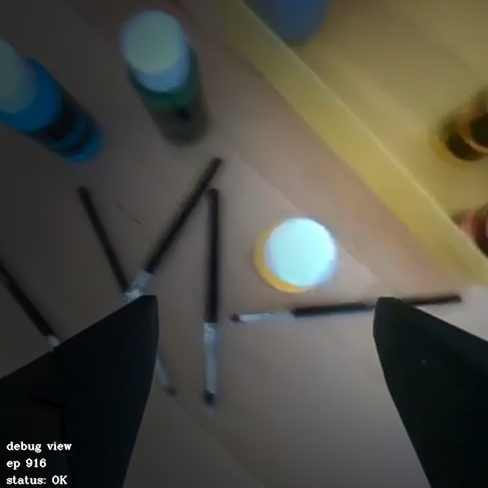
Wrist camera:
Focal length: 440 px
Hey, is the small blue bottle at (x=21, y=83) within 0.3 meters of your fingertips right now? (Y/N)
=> Y
